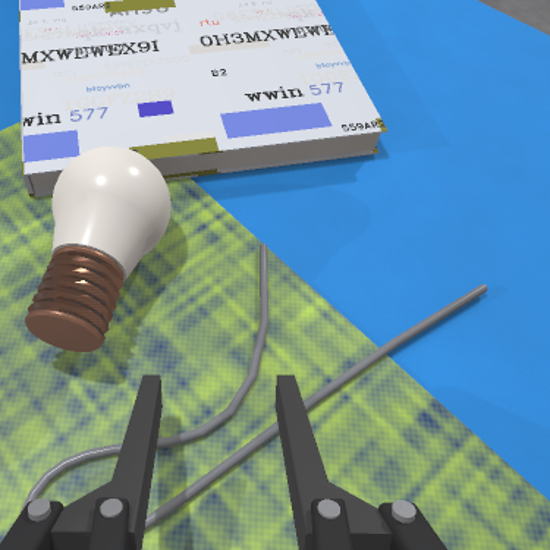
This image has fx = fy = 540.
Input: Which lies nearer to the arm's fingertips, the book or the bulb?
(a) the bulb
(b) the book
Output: (a)
